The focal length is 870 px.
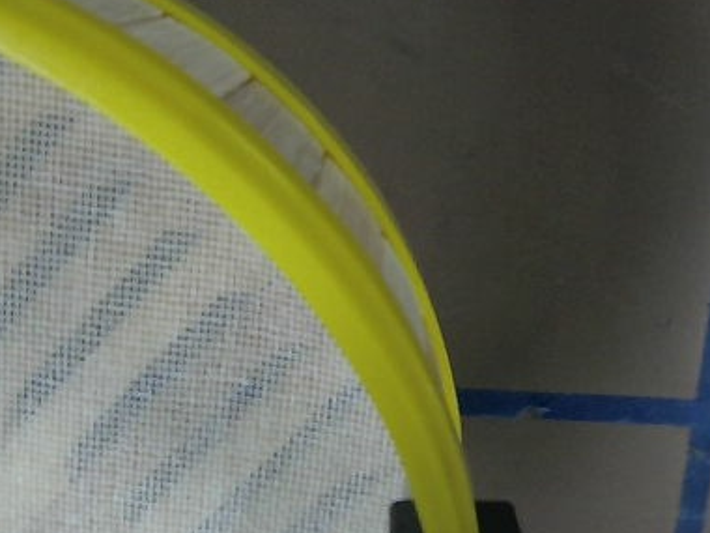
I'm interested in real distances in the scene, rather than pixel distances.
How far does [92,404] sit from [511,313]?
0.152 m

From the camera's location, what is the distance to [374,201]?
15.5 cm

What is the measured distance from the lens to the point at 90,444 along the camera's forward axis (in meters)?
0.168

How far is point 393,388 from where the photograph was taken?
0.121 metres

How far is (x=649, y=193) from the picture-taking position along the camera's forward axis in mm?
268

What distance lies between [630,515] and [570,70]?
154mm

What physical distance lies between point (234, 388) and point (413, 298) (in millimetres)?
45

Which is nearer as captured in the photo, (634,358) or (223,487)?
(223,487)

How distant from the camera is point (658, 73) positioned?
258 mm

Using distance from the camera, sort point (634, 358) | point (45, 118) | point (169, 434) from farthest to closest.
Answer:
point (634, 358) → point (169, 434) → point (45, 118)

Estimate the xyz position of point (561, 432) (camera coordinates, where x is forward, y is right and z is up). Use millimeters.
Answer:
(292, 70, -56)

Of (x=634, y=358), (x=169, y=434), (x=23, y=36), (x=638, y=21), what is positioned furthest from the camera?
(x=634, y=358)

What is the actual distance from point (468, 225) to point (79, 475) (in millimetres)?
145

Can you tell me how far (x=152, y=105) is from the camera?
10.8 cm

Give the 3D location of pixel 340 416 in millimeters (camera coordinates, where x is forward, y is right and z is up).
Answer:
(159, -3, -27)

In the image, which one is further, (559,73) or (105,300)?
(559,73)

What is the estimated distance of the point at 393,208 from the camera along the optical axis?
0.889 ft

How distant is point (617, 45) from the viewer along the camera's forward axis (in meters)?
0.255

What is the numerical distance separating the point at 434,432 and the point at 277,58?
163mm

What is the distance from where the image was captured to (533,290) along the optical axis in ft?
0.912

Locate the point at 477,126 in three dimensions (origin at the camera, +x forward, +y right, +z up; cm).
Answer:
(26.3, 3.7, 4.3)

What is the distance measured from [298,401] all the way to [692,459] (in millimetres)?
188

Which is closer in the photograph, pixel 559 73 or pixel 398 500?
pixel 398 500
